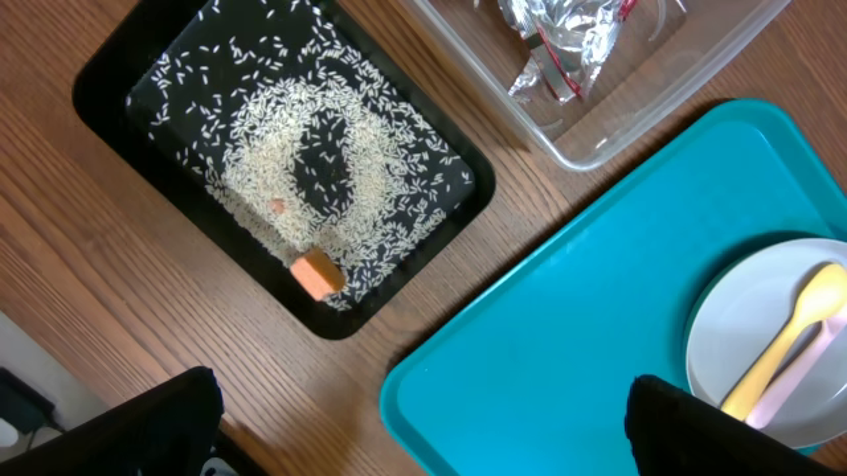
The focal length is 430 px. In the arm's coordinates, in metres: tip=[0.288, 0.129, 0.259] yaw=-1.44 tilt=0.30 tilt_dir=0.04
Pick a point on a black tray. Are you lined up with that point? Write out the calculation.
Black tray: pixel (154, 24)
Spot straight below the gripper: (415, 230)
Offset right in the picture ≈ -0.190 m
Offset up in the picture ≈ 0.153 m
Picture right, in the arm's axes = (cos(yaw), sin(yaw)) = (cos(-1.44), sin(-1.44)) = (0.130, -0.991)
Picture up, in the arm's axes = (-sin(yaw), cos(yaw)) = (0.991, 0.130)
Move = offset right * picture right + offset up * picture up = -0.190 * (0.130, -0.991) + 0.153 * (0.991, 0.130) = (0.127, 0.208) m
Goal = tip + move = (0.288, 0.129) + (0.127, 0.208) = (0.415, 0.337) m
Length of the move = sqrt(0.127^2 + 0.208^2) = 0.244 m
Lined up (within 0.02 m)? 0.244 >= 0.02, so no
